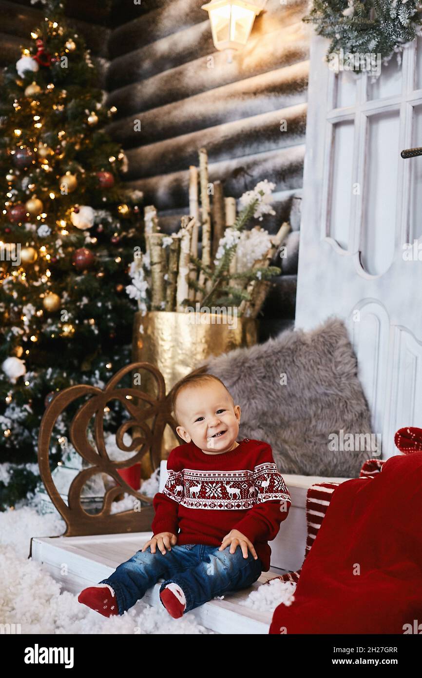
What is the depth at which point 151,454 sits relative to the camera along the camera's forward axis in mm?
2574

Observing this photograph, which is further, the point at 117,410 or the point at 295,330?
the point at 117,410

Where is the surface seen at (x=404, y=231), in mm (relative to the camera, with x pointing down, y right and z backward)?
(-344, 623, -2256)

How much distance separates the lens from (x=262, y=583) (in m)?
1.83

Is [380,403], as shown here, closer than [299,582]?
No

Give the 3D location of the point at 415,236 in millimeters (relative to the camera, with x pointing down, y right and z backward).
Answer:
(-329, 661, -2264)

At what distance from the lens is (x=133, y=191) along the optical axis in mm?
3691

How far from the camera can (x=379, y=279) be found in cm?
231

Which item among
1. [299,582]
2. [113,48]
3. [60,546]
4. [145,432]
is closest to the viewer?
[299,582]

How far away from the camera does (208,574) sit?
165 cm

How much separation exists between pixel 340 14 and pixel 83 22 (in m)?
2.18

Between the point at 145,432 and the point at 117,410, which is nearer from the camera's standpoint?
the point at 145,432

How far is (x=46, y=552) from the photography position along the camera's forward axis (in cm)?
219

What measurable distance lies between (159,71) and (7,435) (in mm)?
2084

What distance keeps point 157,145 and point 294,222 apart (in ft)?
3.87

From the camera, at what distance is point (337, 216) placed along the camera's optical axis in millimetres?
2535

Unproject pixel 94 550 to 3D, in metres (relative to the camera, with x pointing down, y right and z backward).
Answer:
(0.65, -0.36, -2.15)

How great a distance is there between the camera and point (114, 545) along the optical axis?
226 centimetres

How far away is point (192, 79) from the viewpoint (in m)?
3.58

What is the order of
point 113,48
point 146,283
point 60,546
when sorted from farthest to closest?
point 113,48 → point 146,283 → point 60,546

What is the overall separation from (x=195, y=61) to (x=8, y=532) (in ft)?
7.98

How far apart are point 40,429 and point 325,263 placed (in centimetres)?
113

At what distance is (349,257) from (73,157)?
163 centimetres
